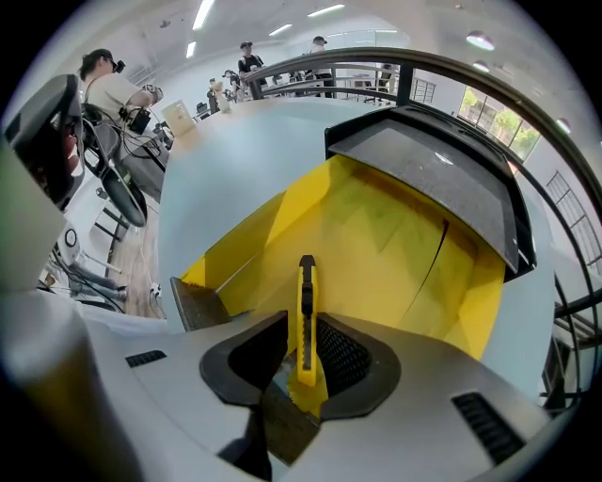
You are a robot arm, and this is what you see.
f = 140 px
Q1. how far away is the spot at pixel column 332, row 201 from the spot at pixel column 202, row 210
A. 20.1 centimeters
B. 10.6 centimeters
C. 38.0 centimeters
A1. A.

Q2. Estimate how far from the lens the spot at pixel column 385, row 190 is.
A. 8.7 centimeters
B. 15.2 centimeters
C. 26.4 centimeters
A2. B.

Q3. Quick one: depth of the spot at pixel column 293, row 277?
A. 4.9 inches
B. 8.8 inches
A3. A.

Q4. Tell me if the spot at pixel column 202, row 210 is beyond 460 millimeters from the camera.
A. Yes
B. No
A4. B.

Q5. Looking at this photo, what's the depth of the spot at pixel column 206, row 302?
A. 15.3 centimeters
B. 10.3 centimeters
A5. B.

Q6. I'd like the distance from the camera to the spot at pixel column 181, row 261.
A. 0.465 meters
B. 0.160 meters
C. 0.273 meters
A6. B.

